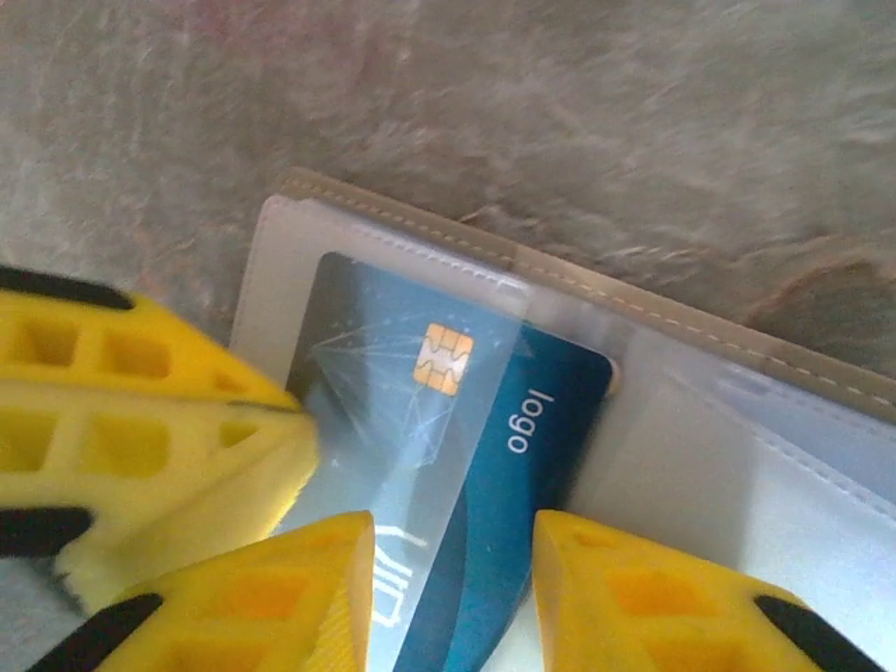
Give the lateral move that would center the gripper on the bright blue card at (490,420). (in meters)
Roughly 0.006 metres to the right for the bright blue card at (490,420).

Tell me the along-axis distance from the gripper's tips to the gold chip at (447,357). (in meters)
0.015 metres.

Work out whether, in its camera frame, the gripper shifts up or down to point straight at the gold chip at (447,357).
Up in the wrist-cam view.

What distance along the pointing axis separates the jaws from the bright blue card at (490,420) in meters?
Around 0.008 metres to go.

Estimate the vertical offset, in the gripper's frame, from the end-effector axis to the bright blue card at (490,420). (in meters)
Shift 0.018 metres up to line up.

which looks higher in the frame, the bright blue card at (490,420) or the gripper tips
The bright blue card at (490,420) is higher in the frame.

